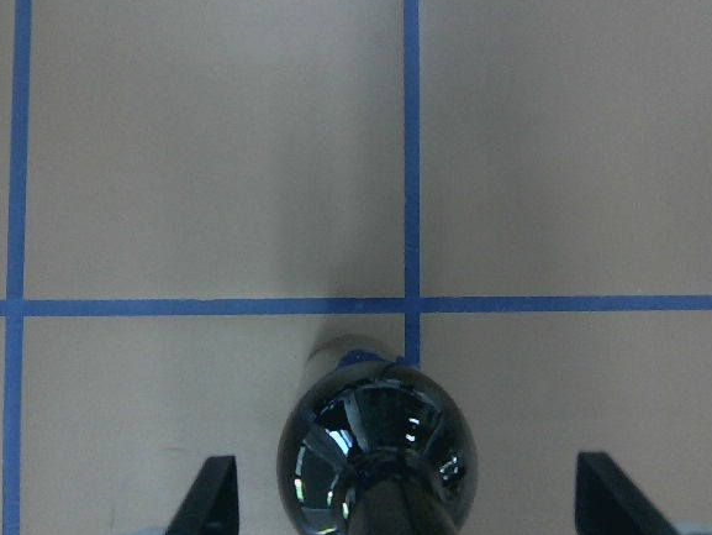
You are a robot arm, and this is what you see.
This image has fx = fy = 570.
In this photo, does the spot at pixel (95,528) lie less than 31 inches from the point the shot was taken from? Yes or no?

Yes.

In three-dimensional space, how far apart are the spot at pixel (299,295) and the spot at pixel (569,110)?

approx 8.4 inches

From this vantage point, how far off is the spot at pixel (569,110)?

Roughly 14.6 inches from the viewpoint.

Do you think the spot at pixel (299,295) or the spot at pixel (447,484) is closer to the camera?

It's the spot at pixel (447,484).

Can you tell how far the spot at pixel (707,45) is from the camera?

The camera is 14.9 inches from the spot at pixel (707,45).

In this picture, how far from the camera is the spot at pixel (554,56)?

That's 14.6 inches.

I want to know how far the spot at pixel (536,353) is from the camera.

14.4 inches, roughly.

